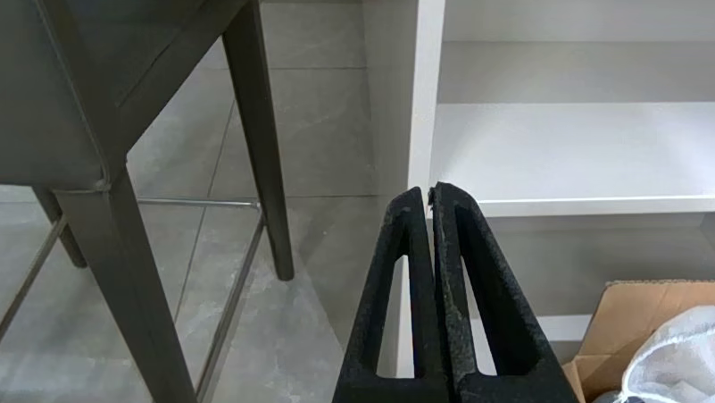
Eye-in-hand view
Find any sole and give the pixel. I'd need a view that shows the sole, and this one doesn't.
